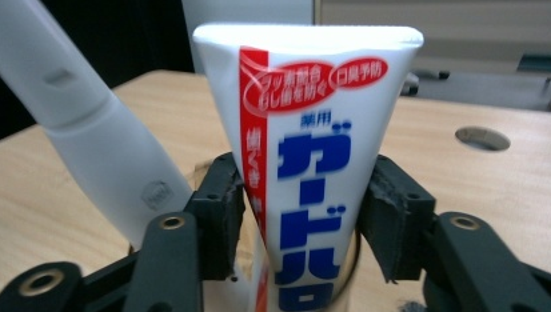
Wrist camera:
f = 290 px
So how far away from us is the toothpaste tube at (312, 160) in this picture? About 74 mm
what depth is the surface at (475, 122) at About 337 mm
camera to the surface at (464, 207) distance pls About 231 mm
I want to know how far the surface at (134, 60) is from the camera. About 1220 mm
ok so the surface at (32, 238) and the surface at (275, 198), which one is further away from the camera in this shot The surface at (32, 238)
